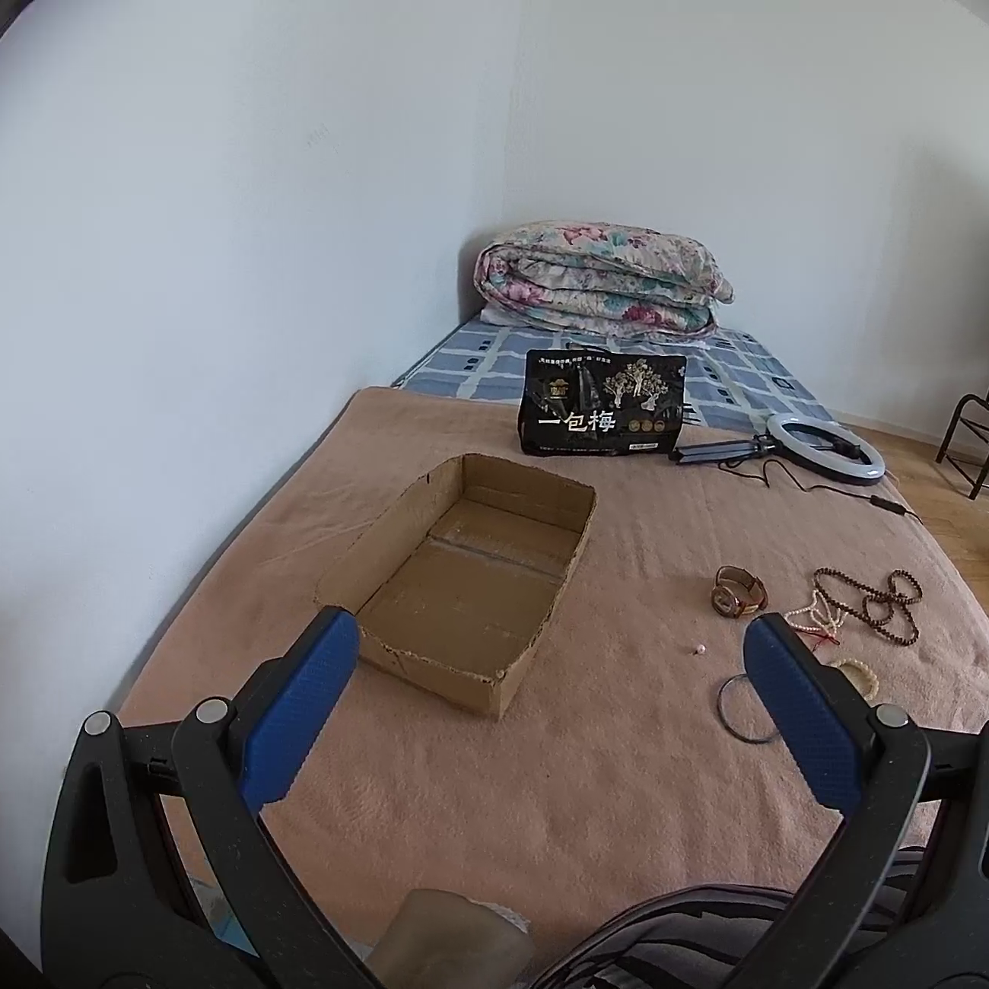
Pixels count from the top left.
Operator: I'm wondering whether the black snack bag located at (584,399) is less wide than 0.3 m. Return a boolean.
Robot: True
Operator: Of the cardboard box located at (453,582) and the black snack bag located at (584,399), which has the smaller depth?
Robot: The cardboard box.
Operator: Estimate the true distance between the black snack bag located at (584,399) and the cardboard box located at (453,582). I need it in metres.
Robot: 0.325 m.
